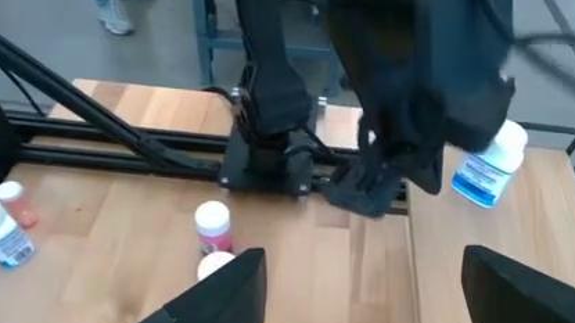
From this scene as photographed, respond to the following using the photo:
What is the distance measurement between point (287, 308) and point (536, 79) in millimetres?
1892

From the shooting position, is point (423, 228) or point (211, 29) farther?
point (211, 29)

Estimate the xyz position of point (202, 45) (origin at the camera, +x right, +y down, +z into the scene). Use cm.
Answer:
(-31.5, -43.9, 175.9)

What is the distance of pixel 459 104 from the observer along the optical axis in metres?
0.269

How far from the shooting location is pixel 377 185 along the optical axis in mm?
315

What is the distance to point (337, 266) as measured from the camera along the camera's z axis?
1.817 feet

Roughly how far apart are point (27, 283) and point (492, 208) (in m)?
0.526

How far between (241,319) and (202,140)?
61.4cm

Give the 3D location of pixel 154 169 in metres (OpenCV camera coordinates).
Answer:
(-0.184, 0.013, 0.642)

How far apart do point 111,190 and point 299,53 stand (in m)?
1.375

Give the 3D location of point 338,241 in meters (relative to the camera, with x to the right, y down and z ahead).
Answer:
(0.068, 0.106, 0.580)

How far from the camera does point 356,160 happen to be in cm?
34.3

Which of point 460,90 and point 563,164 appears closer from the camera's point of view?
point 460,90

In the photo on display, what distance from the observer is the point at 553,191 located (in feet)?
1.476

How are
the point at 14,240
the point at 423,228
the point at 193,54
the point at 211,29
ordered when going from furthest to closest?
the point at 193,54
the point at 211,29
the point at 14,240
the point at 423,228

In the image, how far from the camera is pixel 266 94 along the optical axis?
52.3cm

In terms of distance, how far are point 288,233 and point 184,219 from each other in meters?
0.138

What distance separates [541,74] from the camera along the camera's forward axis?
193.9cm

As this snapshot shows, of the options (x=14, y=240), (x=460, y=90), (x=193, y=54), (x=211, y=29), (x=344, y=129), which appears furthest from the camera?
(x=193, y=54)

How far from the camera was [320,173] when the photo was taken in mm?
645

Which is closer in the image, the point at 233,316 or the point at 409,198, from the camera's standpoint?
the point at 233,316

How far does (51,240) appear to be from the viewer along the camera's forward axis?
572 millimetres

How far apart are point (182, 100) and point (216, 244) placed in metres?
0.328
